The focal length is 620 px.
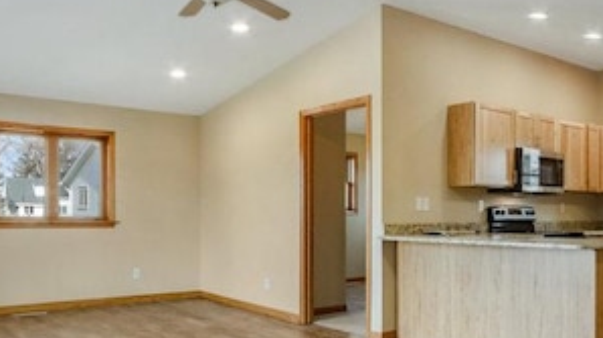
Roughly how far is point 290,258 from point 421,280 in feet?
5.48

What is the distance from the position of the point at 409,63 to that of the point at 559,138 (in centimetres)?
203

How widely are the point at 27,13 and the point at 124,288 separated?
3.49 metres

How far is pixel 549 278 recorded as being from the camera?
3982 millimetres

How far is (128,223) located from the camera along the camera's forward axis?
7536 mm

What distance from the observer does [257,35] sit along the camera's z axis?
5837mm

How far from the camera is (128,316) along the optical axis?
6463 mm

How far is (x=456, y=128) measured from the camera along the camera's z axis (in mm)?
5544

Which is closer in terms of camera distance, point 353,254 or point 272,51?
point 272,51

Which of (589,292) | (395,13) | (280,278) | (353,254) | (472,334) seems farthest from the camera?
(353,254)

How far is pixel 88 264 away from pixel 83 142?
4.68 feet

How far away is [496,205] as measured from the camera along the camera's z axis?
5960mm

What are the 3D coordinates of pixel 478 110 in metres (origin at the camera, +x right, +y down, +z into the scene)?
(1.55, -0.50, 5.41)

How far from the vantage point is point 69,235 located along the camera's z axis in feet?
23.5

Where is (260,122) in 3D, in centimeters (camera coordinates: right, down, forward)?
(-44, -49, 692)

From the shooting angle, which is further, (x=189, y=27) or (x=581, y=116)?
(x=581, y=116)

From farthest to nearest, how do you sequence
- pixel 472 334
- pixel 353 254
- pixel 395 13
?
pixel 353 254 > pixel 395 13 > pixel 472 334

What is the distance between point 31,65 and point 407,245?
399cm

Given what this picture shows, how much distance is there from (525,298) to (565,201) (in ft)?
10.6

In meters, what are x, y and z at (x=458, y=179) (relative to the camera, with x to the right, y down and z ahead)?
(1.41, 0.10, 5.49)

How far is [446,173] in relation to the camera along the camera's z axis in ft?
18.3

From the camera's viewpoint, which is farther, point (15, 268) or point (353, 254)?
point (353, 254)

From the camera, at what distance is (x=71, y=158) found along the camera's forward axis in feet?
24.3
